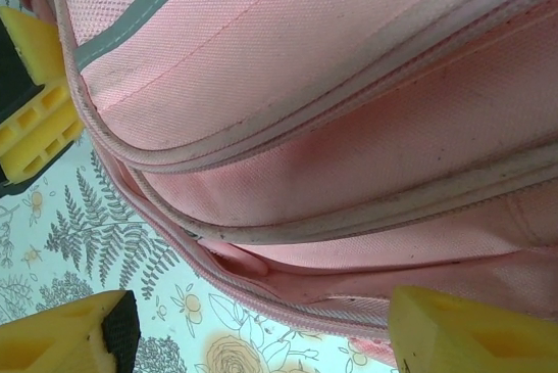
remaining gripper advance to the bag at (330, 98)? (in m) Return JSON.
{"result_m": 0.020}

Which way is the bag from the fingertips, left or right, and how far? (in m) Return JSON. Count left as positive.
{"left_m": -0.016}

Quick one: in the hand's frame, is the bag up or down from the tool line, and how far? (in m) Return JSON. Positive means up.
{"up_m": 0.044}

